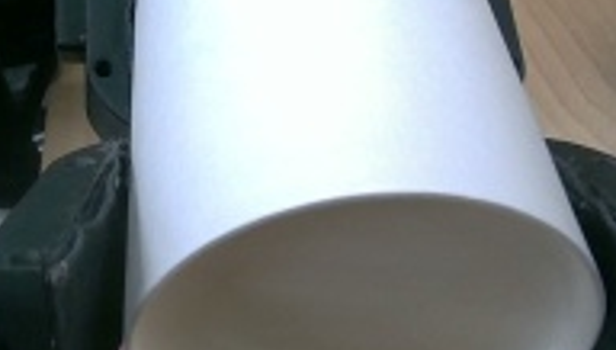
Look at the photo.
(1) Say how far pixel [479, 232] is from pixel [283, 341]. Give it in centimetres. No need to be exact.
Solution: 3 centimetres
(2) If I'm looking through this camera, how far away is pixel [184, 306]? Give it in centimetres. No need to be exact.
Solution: 8 centimetres
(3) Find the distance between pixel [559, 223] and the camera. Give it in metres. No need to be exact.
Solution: 0.07 metres
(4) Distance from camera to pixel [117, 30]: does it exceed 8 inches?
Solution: No
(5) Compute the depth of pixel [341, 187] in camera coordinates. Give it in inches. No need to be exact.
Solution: 3 inches
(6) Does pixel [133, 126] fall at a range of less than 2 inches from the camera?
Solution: No
